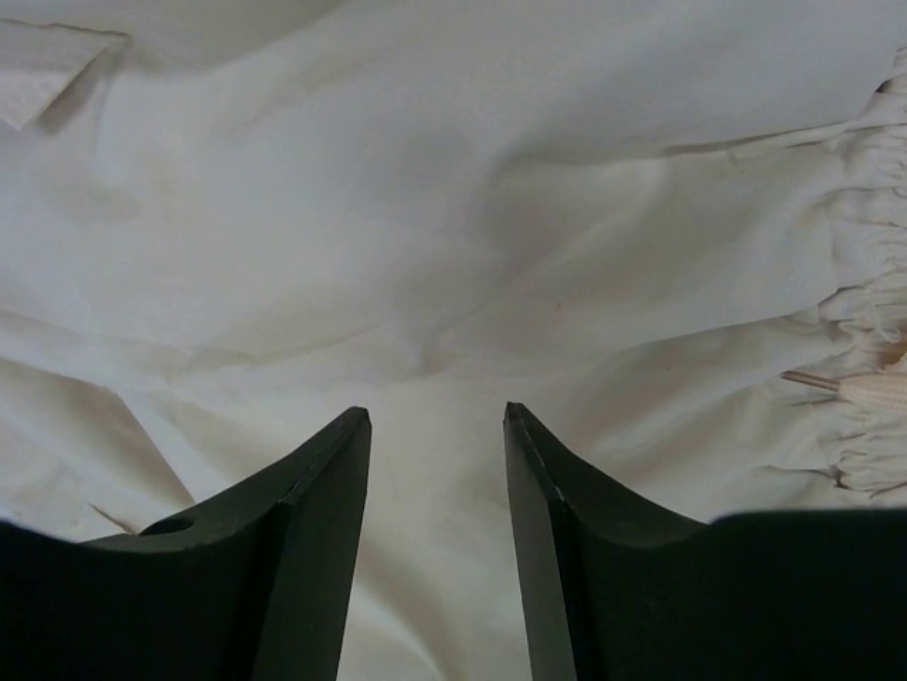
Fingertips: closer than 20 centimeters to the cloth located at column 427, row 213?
yep
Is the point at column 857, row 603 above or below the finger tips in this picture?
below
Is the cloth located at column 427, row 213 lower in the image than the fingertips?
nope
